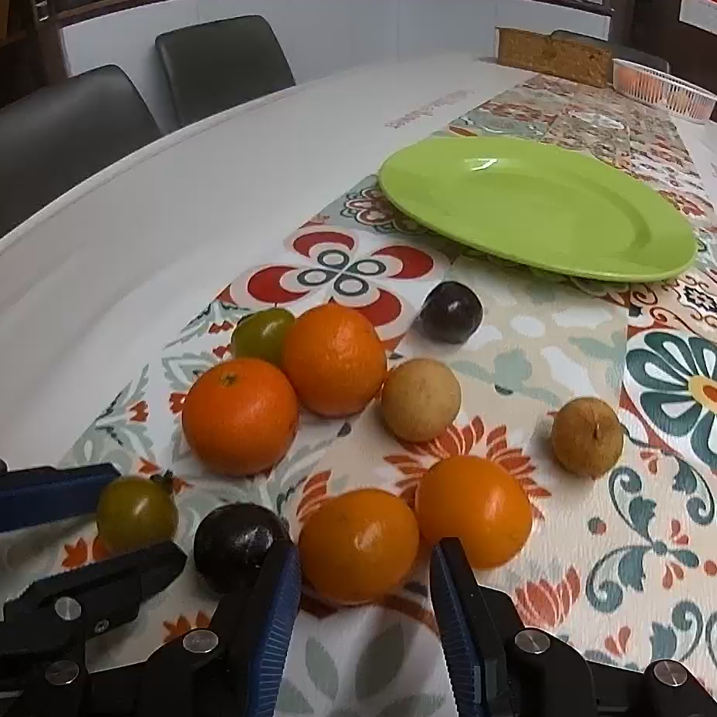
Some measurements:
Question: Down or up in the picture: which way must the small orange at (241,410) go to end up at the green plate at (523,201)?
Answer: Up.

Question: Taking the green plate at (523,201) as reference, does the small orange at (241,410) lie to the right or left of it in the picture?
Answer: Left.

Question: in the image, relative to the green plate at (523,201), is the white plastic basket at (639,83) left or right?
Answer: Right.

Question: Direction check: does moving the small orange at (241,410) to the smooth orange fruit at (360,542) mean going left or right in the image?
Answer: Right.

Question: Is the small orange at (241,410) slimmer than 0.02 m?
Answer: No.

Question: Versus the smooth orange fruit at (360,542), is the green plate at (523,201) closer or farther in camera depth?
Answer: Farther.

